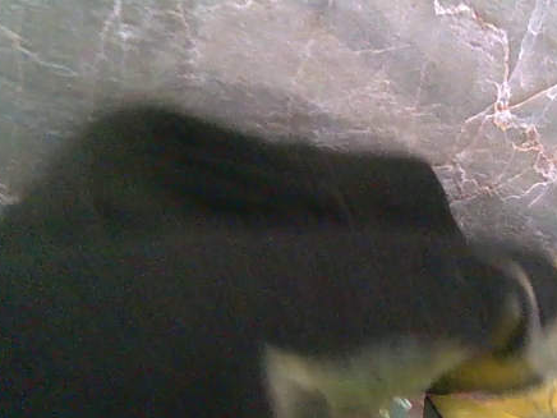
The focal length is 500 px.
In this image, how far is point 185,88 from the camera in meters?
0.09

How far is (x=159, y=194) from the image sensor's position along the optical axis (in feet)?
0.31

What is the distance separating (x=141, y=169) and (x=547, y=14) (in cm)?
8.9

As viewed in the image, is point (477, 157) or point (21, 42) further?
point (477, 157)

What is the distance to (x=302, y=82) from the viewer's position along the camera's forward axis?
0.307 ft

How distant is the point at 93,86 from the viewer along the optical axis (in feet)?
0.27

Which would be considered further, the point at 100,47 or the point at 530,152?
the point at 530,152

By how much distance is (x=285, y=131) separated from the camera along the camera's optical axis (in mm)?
97

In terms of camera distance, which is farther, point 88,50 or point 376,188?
point 376,188

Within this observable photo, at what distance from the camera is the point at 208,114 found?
9.1 centimetres

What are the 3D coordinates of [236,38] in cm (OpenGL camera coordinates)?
(-0.7, 2.9, -8.7)

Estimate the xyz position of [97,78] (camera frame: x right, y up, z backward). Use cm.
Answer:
(-2.8, 2.0, -8.3)

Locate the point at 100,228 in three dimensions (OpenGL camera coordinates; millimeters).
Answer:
(-31, -3, -91)

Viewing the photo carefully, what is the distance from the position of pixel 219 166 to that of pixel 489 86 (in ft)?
0.20

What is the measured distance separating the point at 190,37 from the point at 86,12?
0.62 inches

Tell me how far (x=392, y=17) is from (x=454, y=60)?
17mm

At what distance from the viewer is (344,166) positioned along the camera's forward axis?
0.10 m

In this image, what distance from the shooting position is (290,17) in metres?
0.09

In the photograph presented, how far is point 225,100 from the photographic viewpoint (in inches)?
3.57

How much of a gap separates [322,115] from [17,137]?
0.171 ft
